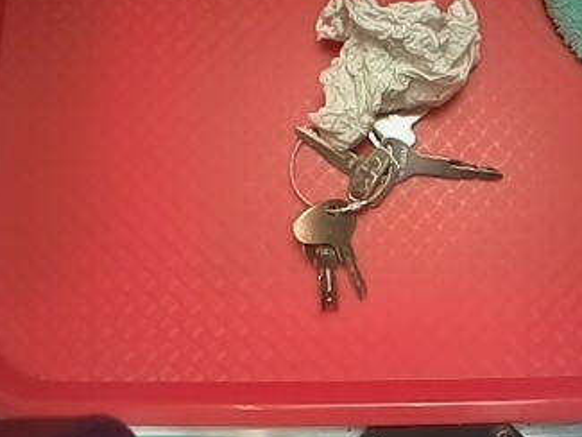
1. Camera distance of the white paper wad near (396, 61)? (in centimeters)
27.4 centimeters
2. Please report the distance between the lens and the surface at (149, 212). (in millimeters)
304 millimeters
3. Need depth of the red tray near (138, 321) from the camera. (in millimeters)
297 millimeters
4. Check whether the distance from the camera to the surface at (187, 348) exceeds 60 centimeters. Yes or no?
No
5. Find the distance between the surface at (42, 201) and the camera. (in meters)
0.312 meters
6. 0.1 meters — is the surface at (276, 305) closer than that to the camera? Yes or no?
No
